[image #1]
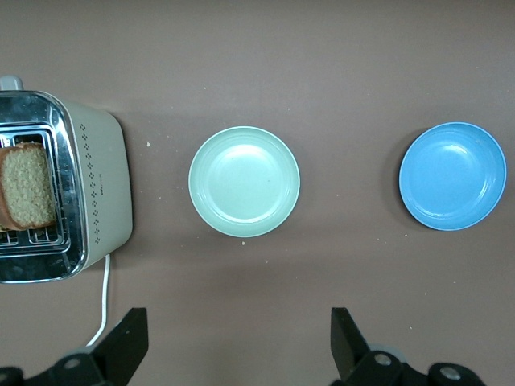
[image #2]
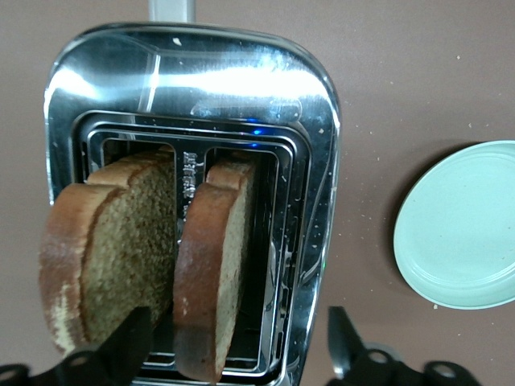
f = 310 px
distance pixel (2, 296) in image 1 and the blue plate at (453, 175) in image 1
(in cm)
88.4 centimetres
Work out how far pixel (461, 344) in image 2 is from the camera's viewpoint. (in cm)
41.0 centimetres
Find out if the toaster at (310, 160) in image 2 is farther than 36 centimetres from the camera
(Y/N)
N
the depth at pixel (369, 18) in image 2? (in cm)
29.7 centimetres
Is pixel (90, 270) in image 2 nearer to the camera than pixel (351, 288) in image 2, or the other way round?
Pixel (90, 270) in image 2
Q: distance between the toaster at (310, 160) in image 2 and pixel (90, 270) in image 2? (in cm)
10.9 centimetres
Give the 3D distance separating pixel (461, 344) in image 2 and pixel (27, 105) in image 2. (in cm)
59.3 centimetres
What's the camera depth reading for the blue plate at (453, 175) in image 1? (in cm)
57.1 centimetres
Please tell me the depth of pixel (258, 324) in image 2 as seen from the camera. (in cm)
18.9 centimetres
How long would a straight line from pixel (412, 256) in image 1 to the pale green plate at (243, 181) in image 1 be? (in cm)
35.6 centimetres
